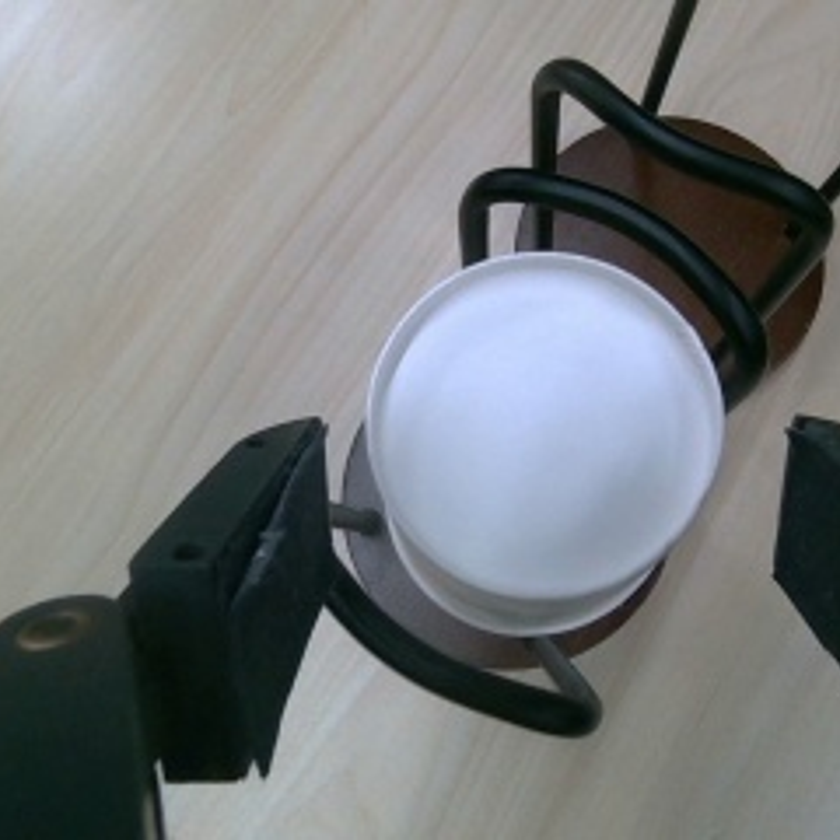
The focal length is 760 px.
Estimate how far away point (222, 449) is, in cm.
26.0
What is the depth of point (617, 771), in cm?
23.6
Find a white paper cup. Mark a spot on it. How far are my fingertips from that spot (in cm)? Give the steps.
Where the fingertips would meet: pixel (548, 470), depth ≈ 11.4 cm
White paper cup: pixel (547, 411), depth ≈ 11.6 cm
Ahead = object depth − fingertip depth = 11.6 − 11.4 = 0.2 cm
Right of the fingertips ≈ 0.0 cm
Down from the fingertips ≈ -0.9 cm
Distance = √(ahead² + right² + down²) = √(0.2² + 0.0² + (-0.9)²) = 0.9 cm
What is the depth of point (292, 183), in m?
0.282
